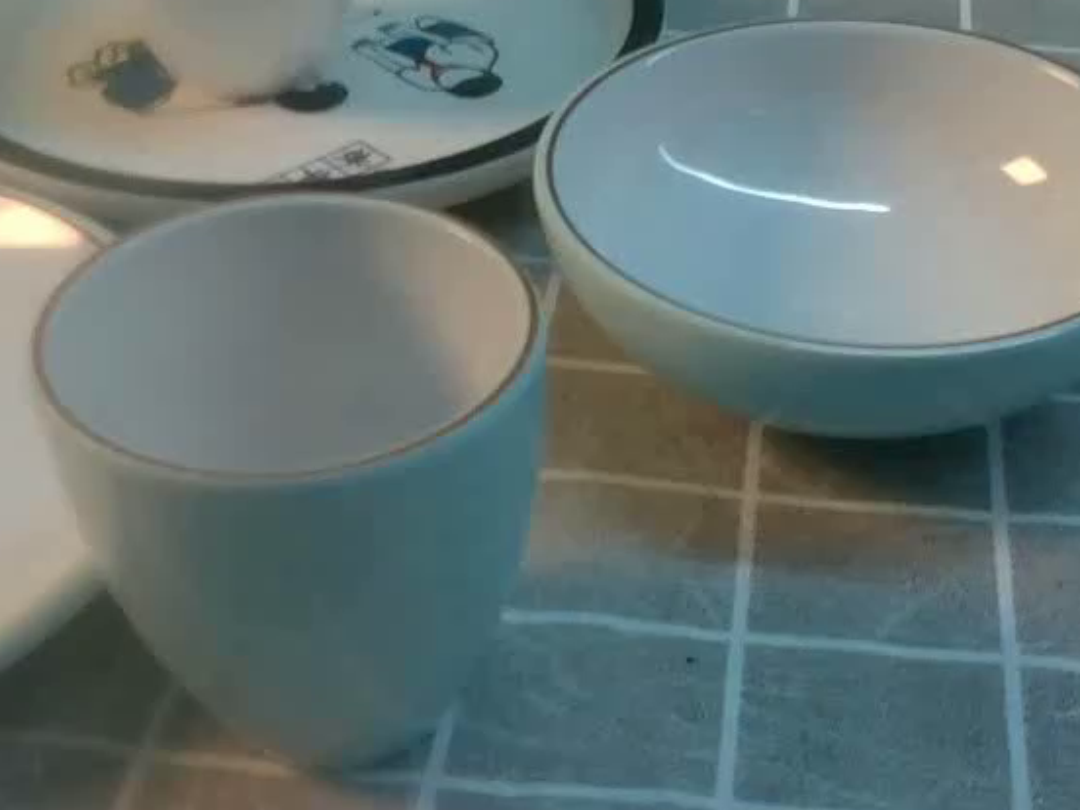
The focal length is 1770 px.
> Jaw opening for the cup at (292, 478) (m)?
around 0.066m
